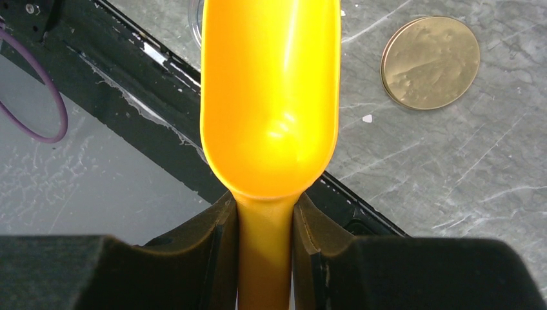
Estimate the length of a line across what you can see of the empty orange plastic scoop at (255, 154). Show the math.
Real span ≈ 5.3 cm
Opposite edges: (205, 154), (332, 155)
Span in the image = √((332 − 205)² + (155 − 154)²) = 127 px
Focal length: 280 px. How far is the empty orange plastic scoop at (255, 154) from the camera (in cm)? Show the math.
Distance from the camera = focal length × real span / span in the image = 280 × 5.3 / 127 = 11.7 cm
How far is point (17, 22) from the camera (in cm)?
32.0
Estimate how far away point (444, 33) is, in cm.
24.8
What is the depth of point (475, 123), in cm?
27.4
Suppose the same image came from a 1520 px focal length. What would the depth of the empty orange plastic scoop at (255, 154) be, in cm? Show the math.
Distance from the camera = focal length × real span / span in the image = 1520 × 5.3 / 127 = 63.4 cm
